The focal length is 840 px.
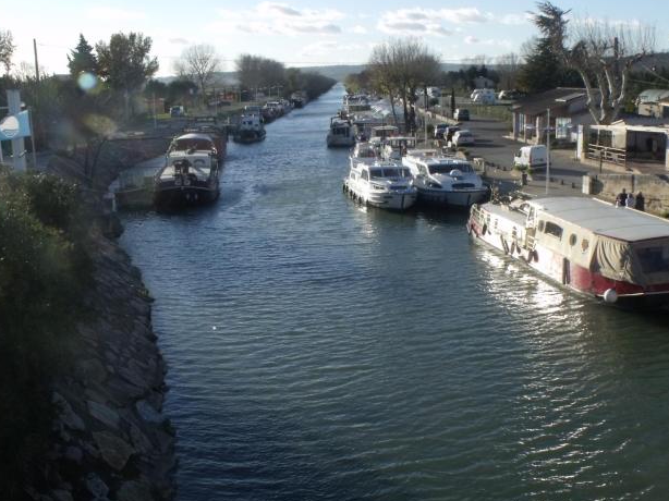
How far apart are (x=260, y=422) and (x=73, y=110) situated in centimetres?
4304

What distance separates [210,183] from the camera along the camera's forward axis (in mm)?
42884

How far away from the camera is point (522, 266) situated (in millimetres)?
27518

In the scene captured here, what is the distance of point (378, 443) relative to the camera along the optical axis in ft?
49.1

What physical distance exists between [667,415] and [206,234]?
22509 mm

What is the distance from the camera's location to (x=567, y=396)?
17.0m

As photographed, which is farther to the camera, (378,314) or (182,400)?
(378,314)

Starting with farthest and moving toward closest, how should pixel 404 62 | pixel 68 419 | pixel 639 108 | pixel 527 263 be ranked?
pixel 404 62
pixel 639 108
pixel 527 263
pixel 68 419

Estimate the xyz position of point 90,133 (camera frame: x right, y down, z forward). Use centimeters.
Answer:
(-1551, -747, 5341)

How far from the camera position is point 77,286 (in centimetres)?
1811

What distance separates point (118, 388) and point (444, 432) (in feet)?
20.5

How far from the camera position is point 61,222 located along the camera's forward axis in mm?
22068

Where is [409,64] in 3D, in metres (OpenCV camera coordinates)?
(7.01, -17.46, 77.89)

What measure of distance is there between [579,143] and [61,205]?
31834 mm

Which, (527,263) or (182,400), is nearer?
(182,400)

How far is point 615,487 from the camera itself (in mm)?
13381

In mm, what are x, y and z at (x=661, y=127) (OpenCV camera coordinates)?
(15705, -5875, 39565)

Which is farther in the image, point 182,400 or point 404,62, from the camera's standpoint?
point 404,62

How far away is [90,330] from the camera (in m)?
18.1

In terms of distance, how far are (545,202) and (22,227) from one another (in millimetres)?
17429

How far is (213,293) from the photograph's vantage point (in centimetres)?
2516

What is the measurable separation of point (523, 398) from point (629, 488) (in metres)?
3.76

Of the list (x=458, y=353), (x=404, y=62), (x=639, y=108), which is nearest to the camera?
(x=458, y=353)
